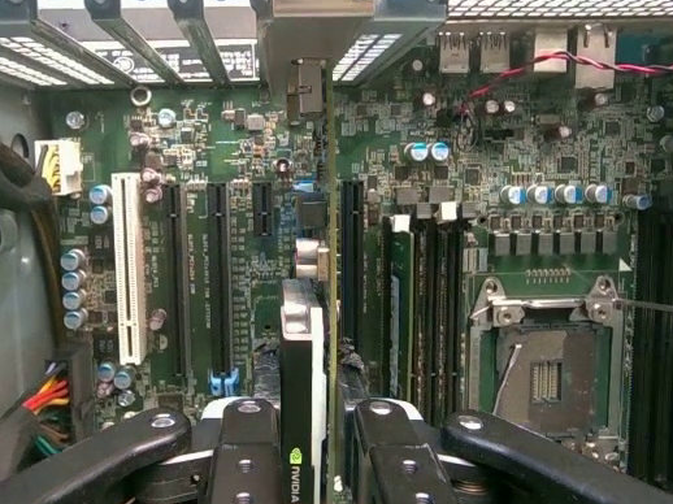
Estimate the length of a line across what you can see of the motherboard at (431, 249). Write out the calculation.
True size ≈ 27.4 cm
Edge pixels: (60, 218), (635, 266)
Apparent size = sqrt((635 - 60)^2 + (266 - 218)^2) = 577 px
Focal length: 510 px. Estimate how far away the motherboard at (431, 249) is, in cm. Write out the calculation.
Distance = focal length * true size / apparent size = 510 * 27.4 / 577 = 24.2 cm
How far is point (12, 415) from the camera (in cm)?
18.8
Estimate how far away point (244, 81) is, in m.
0.229
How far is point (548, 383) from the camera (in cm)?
24.7
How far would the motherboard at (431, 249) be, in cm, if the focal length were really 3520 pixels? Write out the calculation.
Distance = focal length * true size / apparent size = 3520 * 27.4 / 577 = 167.2 cm
